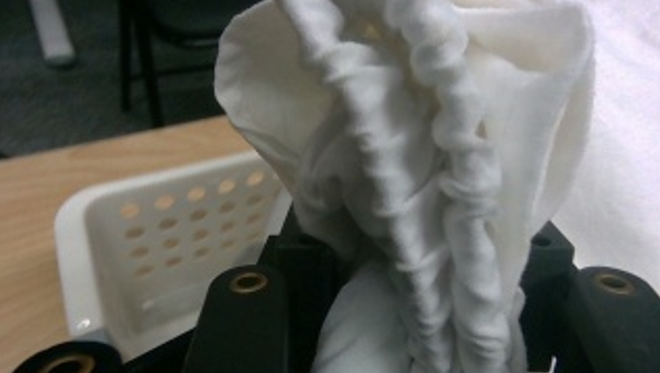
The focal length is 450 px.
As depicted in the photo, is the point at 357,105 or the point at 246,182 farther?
the point at 246,182

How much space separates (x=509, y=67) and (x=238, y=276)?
5.4cm

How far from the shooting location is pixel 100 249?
20.9 centimetres

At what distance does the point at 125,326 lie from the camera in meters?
0.215

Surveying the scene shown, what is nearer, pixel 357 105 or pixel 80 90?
pixel 357 105

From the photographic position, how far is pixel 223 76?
0.088 meters

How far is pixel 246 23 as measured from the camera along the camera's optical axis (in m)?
0.082

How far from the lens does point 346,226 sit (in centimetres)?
8.0

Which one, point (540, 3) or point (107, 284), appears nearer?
point (540, 3)

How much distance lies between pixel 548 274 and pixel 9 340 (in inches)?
10.03

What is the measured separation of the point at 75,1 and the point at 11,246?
1589 millimetres

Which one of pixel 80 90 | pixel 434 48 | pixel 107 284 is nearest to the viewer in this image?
pixel 434 48

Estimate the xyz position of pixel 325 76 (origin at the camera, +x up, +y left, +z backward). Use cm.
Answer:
(1.6, 0.0, -6.5)

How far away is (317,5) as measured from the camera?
2.58 inches

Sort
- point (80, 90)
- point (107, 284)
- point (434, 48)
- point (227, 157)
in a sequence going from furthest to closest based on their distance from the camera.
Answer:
point (80, 90) > point (227, 157) > point (107, 284) > point (434, 48)

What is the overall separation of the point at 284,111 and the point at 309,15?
0.023 meters

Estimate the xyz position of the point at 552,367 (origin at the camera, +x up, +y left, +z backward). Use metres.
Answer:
(-0.032, -0.040, -0.077)

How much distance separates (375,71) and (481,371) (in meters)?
0.046

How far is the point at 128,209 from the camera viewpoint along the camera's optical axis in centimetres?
20.8

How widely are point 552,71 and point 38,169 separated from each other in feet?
1.065

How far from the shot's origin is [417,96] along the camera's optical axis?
63mm

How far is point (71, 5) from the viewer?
1532 millimetres

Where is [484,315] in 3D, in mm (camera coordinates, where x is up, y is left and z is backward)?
(-18, -22, -62)
